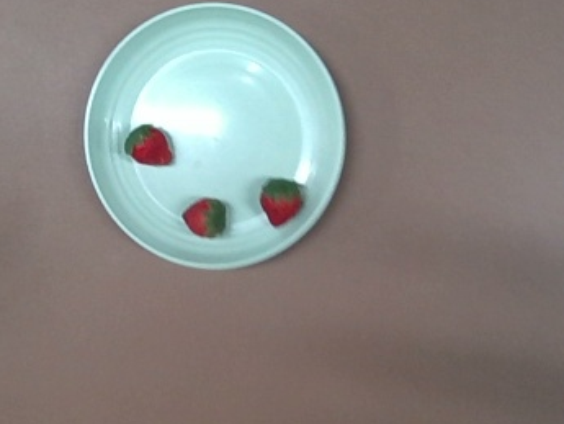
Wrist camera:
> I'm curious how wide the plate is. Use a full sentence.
The plate has a width of 197 millimetres.
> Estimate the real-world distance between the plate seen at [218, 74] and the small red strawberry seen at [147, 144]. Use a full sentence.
The real-world distance between the plate seen at [218, 74] and the small red strawberry seen at [147, 144] is approximately 79 millimetres.
